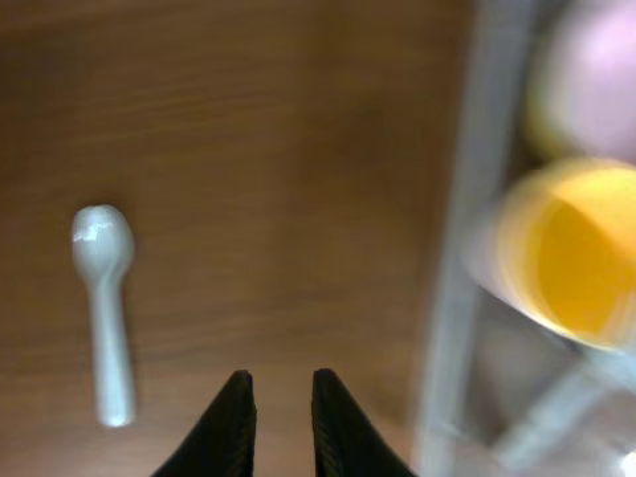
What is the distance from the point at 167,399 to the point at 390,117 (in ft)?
0.846

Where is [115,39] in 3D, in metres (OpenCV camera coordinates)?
(-0.154, -0.152, 0.316)

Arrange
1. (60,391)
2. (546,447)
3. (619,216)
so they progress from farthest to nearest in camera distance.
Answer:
(60,391) > (546,447) > (619,216)

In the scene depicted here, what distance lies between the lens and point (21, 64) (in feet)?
1.053

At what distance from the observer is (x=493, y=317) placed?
11.62 inches

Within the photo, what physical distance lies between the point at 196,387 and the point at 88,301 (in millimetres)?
105

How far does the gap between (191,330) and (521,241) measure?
0.222 meters

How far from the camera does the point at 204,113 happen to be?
1.019 feet

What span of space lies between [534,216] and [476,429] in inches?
6.46

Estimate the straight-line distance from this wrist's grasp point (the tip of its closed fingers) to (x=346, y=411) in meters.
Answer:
0.026

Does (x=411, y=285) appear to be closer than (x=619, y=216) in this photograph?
No

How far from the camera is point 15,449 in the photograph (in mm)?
314

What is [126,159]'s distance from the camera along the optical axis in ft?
1.030

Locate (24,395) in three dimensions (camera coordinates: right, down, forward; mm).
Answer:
(-227, 121, 314)

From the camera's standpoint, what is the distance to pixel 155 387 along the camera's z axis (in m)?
0.308

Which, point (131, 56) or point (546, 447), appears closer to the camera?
point (546, 447)

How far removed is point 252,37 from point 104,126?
130 millimetres

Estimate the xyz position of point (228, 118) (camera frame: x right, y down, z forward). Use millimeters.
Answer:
(-65, -87, 310)

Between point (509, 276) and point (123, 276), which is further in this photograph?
point (123, 276)

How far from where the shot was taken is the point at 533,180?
0.968 feet

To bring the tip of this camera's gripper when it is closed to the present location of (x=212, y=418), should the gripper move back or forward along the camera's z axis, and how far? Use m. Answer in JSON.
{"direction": "back", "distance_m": 0.025}

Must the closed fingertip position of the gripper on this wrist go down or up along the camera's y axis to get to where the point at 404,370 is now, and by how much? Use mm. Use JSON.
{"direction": "down", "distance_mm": 56}

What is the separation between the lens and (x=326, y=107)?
1.002 ft

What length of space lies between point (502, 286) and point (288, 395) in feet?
0.539

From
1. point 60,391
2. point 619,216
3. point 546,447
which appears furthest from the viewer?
point 60,391

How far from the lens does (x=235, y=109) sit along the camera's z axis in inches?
12.18

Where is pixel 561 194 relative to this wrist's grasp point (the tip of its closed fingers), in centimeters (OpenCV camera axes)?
(12.0, -5.5, 11.2)
